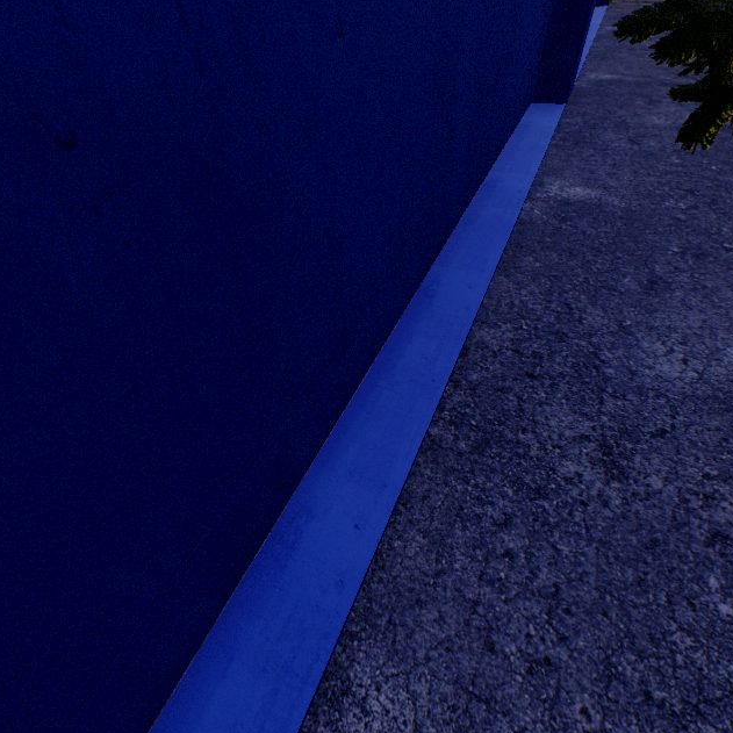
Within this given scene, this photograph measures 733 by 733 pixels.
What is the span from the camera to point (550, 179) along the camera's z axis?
4146 millimetres

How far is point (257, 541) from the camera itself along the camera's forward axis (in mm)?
1726

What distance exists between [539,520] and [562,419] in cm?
63

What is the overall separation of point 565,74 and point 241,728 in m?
7.68

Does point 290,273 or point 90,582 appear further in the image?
point 290,273

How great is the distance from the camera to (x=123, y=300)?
84 cm

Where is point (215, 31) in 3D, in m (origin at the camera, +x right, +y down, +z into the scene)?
(-0.35, -0.78, 0.86)

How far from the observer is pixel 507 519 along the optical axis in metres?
1.81

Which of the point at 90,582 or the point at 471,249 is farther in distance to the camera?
the point at 471,249

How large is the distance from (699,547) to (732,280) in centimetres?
224

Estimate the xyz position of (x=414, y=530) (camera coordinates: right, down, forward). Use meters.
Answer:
(0.23, 0.80, 1.82)

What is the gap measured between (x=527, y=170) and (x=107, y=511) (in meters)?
4.90

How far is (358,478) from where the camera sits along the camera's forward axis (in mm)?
1972

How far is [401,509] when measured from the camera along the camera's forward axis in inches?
74.4

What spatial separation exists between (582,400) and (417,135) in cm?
182

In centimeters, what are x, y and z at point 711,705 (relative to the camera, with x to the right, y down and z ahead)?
(123, 121, 134)

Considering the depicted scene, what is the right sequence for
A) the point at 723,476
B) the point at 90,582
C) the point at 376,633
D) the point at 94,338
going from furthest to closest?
the point at 723,476
the point at 376,633
the point at 90,582
the point at 94,338

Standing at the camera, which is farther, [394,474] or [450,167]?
[450,167]

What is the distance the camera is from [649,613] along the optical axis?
60.0 inches

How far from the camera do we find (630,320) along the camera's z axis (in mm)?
2621

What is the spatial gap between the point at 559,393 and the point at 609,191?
113 inches

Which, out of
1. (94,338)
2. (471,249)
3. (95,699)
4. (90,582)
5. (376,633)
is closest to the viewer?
(94,338)

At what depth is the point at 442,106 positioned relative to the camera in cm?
233
